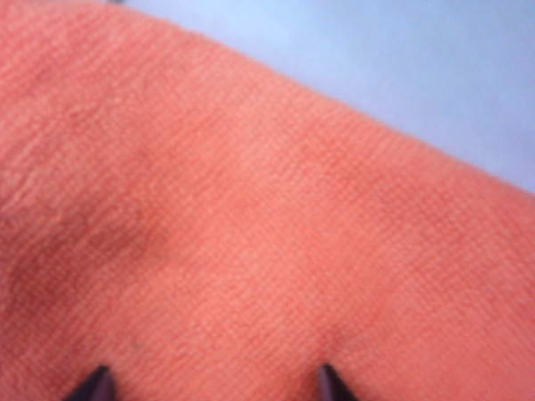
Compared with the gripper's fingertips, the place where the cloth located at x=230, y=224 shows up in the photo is higher.
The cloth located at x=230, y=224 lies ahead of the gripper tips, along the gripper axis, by 0.025 m.
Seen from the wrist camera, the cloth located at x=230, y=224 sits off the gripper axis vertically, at 0.025 m up.
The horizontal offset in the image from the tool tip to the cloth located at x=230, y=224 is 0.002 m to the right.
